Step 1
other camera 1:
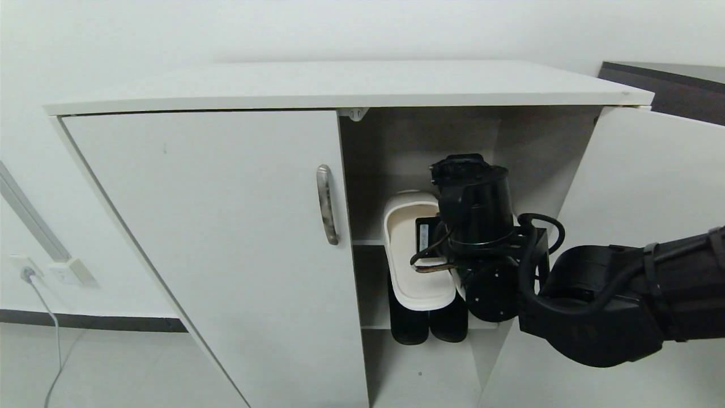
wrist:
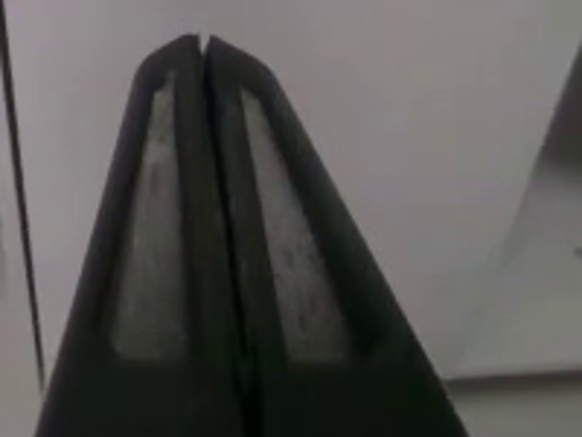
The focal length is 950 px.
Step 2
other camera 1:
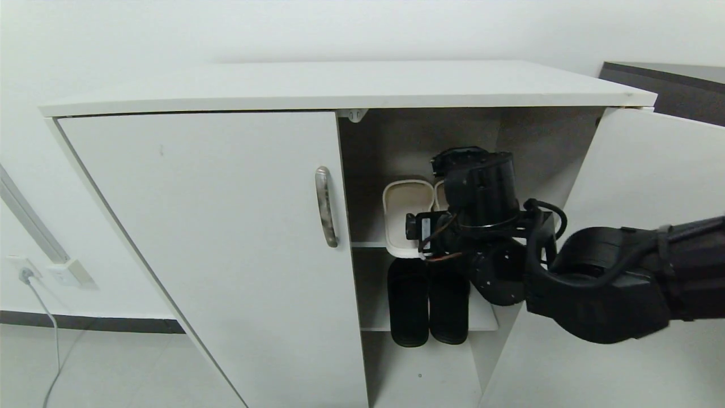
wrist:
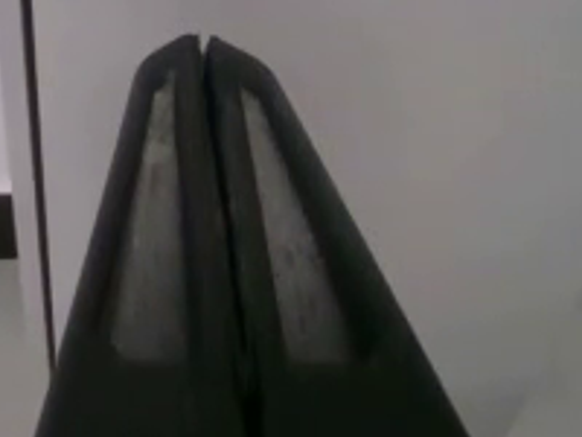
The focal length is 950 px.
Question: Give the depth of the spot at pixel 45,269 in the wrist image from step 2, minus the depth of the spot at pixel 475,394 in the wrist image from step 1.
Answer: -311 mm

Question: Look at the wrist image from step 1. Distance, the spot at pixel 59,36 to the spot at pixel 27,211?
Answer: approximately 84 mm

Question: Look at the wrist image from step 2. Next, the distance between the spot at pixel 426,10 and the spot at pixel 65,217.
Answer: approximately 132 mm

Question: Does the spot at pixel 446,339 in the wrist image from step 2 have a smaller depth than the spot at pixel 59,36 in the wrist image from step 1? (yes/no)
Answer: no

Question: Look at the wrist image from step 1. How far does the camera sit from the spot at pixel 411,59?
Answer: approximately 354 mm

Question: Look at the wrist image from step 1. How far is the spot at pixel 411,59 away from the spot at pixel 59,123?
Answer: approximately 129 mm

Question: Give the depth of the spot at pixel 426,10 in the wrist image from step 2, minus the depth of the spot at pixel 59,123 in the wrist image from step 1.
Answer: -51 mm

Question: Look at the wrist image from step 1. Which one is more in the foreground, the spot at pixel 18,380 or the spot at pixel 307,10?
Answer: the spot at pixel 307,10

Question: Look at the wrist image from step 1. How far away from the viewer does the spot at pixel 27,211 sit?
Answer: approximately 361 mm

